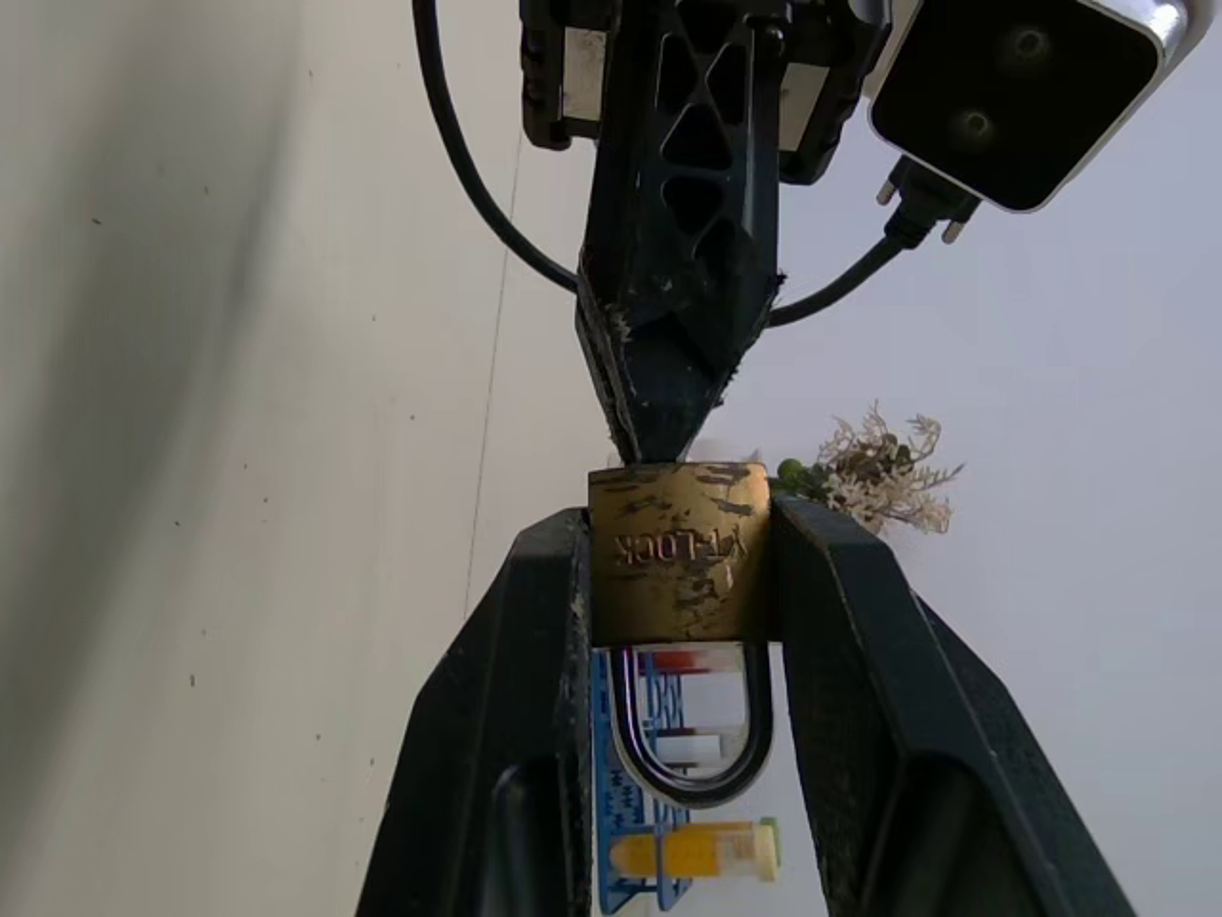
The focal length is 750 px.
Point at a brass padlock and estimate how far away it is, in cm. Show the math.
Pixel: (676, 530)
Endpoints: (678, 465), (682, 641)
Size in the image = sqrt((682 - 678)^2 + (641 - 465)^2) = 176 px
Actual size: about 2.2 cm
Depth = focal length * actual size / size in the image = 750 * 2.2 / 176 = 9.4 cm
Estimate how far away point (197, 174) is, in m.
0.220
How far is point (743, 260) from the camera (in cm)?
9.9
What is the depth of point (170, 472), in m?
0.200
